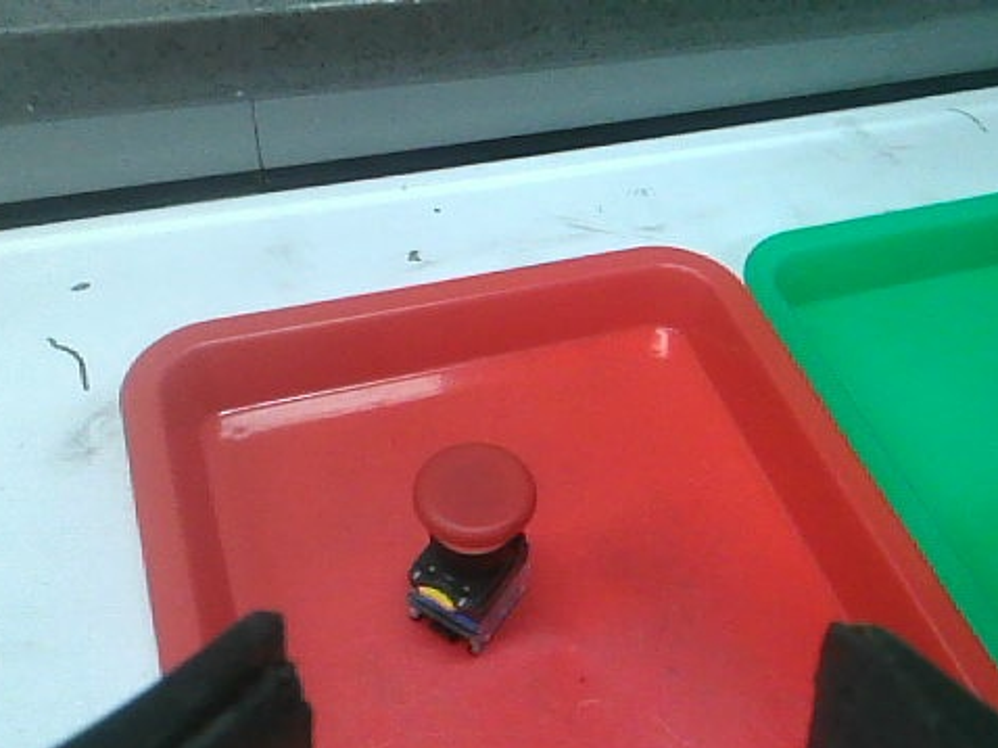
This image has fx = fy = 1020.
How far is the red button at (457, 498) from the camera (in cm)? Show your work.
True size ≈ 3.7 cm
Edges: (414, 498), (535, 498)
Size in the image = 535 − 414 = 121 px
Depth = focal length × true size / size in the image = 1020 × 3.7 / 121 = 31.2 cm
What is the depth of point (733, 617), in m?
0.382
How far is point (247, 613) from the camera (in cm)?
36.3
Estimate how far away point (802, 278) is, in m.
0.484
